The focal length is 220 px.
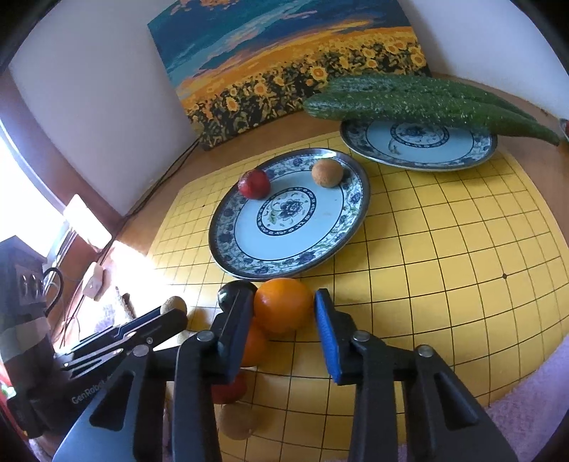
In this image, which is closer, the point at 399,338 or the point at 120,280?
the point at 399,338

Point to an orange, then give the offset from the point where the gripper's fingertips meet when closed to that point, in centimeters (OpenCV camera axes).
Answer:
(283, 309), offset (-0.2, 0.1, -1.9)

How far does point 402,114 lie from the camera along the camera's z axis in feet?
0.526

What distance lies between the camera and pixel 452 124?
0.135 m

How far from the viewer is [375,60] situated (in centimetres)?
26.6

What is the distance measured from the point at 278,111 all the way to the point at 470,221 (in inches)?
14.05

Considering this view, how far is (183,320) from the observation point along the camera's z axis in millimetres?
141

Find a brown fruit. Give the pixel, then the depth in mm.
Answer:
(236, 421), 85 mm

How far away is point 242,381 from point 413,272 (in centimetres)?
12.2

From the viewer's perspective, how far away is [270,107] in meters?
0.351

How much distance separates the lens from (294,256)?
156 millimetres

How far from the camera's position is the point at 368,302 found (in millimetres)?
120

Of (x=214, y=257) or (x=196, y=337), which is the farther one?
(x=214, y=257)

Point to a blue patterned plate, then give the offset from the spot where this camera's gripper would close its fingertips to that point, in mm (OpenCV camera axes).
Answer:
[285,245], offset (-1, -31, 38)

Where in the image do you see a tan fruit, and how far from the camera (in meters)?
(326, 172), 0.167 meters

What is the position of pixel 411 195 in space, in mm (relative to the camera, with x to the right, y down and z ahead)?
(99, -34, 148)

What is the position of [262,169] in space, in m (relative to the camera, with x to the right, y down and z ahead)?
(-0.024, -0.076, 0.233)

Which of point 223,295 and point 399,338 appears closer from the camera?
point 399,338

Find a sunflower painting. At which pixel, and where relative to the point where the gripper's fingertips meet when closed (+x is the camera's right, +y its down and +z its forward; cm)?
(285, 71), offset (-0.1, -33.5, 17.8)

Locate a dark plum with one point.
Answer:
(231, 293)

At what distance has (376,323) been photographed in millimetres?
110

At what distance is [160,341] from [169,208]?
0.265 m

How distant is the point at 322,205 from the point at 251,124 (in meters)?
0.292
